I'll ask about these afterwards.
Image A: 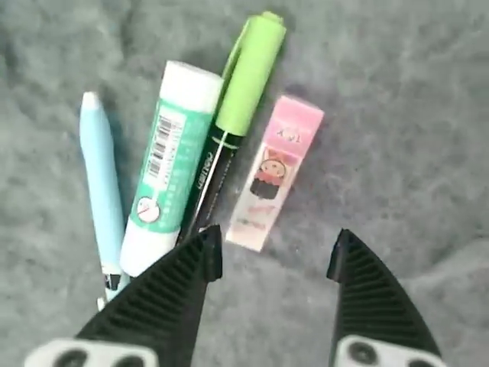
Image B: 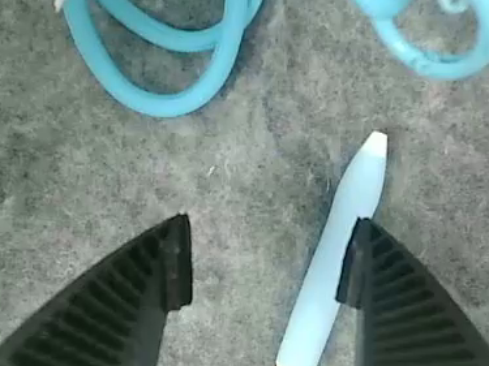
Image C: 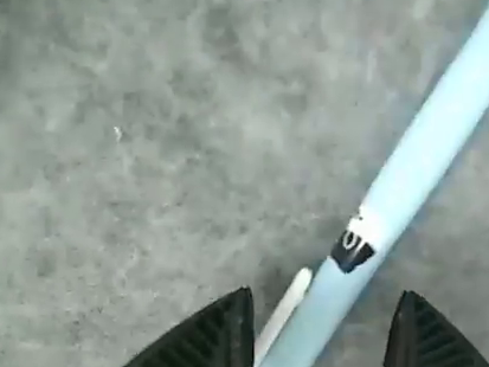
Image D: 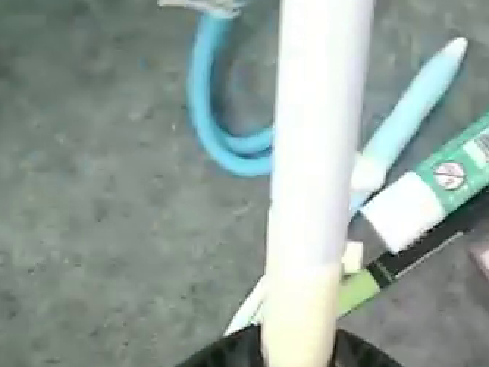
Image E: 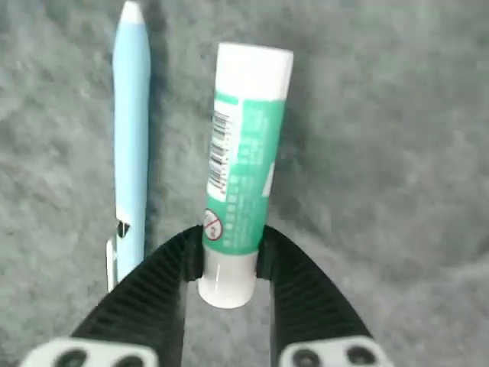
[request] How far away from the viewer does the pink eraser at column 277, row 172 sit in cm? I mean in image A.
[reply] 12.4 cm
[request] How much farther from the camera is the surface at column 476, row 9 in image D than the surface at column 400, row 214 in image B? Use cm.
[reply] 5.9 cm
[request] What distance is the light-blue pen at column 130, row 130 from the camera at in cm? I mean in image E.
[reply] 11.4 cm
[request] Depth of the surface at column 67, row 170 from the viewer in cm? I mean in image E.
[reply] 13.0 cm
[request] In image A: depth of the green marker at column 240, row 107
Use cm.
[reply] 11.8 cm
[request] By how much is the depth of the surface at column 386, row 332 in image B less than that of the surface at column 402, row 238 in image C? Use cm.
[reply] 2.0 cm
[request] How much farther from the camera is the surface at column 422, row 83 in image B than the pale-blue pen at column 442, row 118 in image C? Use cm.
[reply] 5.0 cm
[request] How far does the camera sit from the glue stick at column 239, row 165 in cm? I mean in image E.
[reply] 10.0 cm
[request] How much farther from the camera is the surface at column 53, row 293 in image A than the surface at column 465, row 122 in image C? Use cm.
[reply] 5.6 cm
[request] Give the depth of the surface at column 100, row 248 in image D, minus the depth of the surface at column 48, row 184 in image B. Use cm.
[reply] 7.1 cm
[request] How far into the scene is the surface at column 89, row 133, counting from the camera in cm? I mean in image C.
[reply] 11.9 cm
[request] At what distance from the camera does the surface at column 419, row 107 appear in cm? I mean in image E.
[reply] 11.7 cm
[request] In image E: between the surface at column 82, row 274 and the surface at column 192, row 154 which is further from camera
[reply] the surface at column 82, row 274
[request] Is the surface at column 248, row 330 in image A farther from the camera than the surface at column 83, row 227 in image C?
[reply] yep
